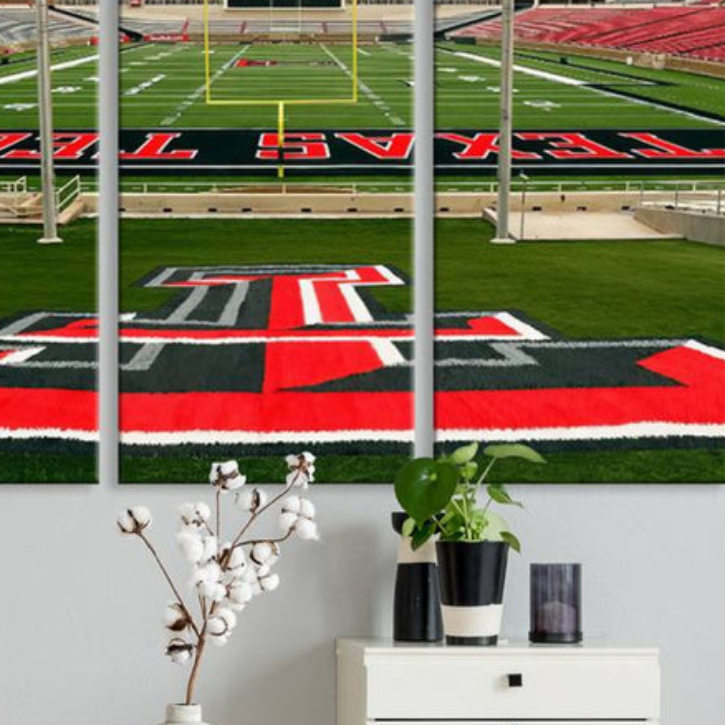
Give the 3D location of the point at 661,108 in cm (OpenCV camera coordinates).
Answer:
(76, -64, 543)

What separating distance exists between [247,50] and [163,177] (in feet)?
1.27

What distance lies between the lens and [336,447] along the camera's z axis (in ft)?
17.2

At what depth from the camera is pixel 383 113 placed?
17.8ft

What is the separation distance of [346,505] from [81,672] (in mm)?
781

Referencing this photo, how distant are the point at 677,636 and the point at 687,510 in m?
0.32

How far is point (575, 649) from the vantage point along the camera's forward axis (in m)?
4.81

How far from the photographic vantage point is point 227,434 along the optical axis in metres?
5.22

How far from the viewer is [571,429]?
17.3ft

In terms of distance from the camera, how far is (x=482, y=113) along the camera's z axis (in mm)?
5406

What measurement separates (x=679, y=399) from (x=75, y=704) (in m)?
1.70

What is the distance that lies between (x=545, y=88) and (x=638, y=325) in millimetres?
649

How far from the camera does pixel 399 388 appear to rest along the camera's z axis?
5.27 metres

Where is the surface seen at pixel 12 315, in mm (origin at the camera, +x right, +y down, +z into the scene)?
(-880, -119, 5259)

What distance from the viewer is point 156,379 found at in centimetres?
522

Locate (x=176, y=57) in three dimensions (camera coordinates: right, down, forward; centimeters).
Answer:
(-47, -77, 536)

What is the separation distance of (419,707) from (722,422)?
3.76 ft

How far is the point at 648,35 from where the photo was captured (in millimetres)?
5423
